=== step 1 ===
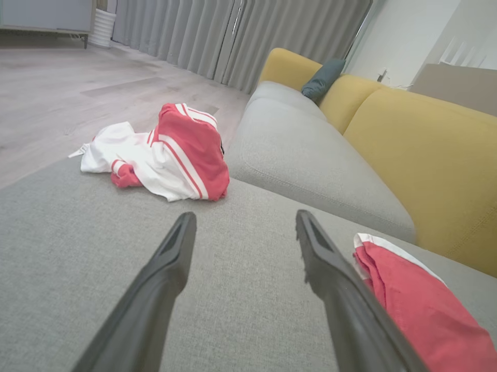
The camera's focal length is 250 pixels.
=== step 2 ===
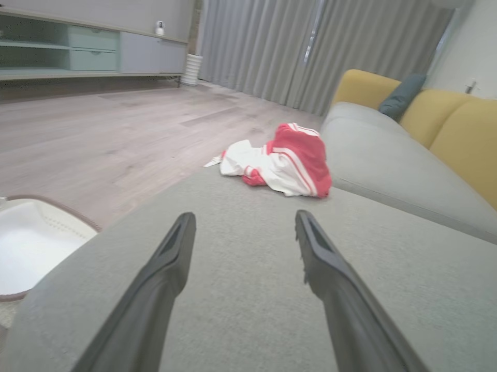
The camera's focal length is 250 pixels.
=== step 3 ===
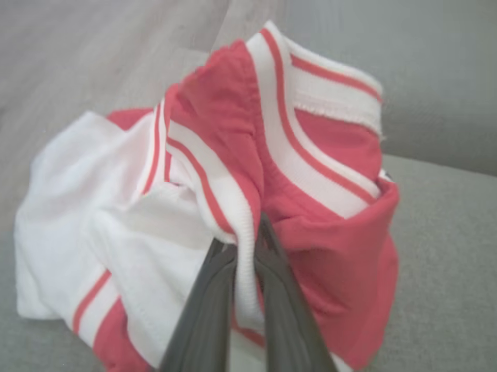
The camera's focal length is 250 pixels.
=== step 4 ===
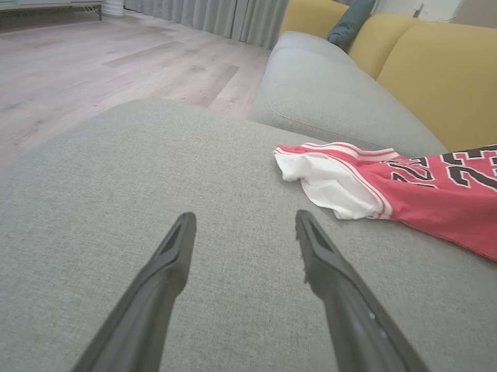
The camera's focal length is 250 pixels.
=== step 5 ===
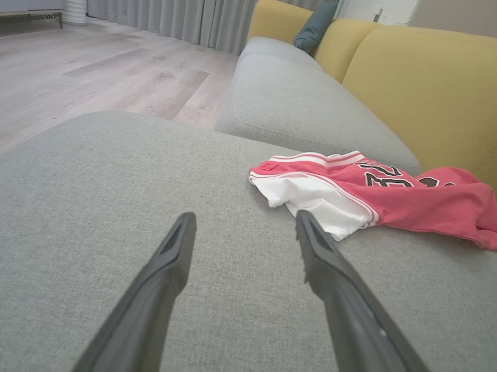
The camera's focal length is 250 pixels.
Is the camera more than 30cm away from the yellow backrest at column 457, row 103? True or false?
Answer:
true
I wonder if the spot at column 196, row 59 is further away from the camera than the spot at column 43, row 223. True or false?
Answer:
true
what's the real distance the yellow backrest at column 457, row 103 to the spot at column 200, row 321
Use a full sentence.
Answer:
Between the yellow backrest at column 457, row 103 and the spot at column 200, row 321, the distance is 84.2cm.
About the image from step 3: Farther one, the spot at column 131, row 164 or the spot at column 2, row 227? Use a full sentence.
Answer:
Comparing the spot at column 131, row 164 with the spot at column 2, row 227, the object at greater depth is the spot at column 2, row 227.
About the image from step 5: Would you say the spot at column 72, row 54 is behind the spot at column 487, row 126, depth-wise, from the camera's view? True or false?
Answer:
true
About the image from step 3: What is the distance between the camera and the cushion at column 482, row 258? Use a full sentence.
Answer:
Along the camera's viewing axis, the cushion at column 482, row 258 is 15.2cm out.
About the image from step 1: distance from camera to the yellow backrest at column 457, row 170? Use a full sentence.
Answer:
Seen from the camera, the yellow backrest at column 457, row 170 lies at a depth of 70.1cm.
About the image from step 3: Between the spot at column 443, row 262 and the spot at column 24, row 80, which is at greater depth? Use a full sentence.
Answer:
Checking the spot at column 443, row 262 against the spot at column 24, row 80, the farther from the camera turns out to be the spot at column 24, row 80.
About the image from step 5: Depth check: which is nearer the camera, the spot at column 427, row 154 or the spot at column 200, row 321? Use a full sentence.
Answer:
Comparing the spot at column 427, row 154 and the spot at column 200, row 321, the smaller distance from the camera belongs to the spot at column 200, row 321.
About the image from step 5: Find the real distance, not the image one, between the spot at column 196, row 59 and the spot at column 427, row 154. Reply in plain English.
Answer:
Straight-line distance, the spot at column 196, row 59 to the spot at column 427, row 154: 251.8cm.
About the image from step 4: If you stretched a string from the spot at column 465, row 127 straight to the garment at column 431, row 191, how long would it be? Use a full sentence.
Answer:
A string stretched from the spot at column 465, row 127 to the garment at column 431, row 191 would measure 66.4cm.
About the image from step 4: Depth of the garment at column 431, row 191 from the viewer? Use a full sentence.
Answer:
The depth at the garment at column 431, row 191 is 26.5cm.
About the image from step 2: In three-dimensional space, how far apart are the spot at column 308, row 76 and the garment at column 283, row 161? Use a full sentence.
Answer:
A string stretched from the spot at column 308, row 76 to the garment at column 283, row 161 would measure 363.0cm.
